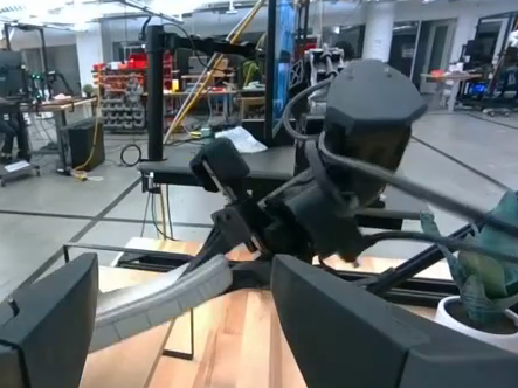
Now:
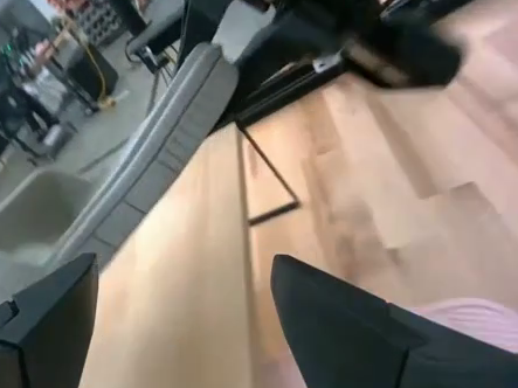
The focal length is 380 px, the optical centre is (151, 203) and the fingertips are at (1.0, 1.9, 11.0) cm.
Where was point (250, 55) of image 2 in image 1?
[239, 270]
